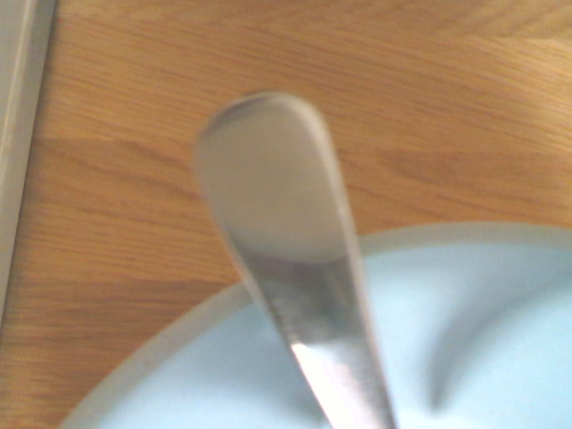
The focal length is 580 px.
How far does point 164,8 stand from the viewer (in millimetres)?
243

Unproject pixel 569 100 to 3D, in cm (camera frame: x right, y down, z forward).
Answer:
(11.5, -4.6, 23.8)

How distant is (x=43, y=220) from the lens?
219mm

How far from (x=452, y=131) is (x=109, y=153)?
0.445 feet

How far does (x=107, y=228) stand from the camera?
21.9cm

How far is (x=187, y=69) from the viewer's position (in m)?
0.236

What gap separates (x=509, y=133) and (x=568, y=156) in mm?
25

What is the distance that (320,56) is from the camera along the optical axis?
0.238 m

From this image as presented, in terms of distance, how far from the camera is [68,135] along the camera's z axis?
0.227 meters

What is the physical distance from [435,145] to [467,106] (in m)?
0.022

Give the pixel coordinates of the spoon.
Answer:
[270,192]

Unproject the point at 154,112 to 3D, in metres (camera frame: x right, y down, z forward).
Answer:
(-0.052, -0.041, 0.231)

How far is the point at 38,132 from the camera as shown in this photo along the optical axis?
22.7cm

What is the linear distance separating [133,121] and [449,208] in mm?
128

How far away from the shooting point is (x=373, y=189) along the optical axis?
0.732 ft
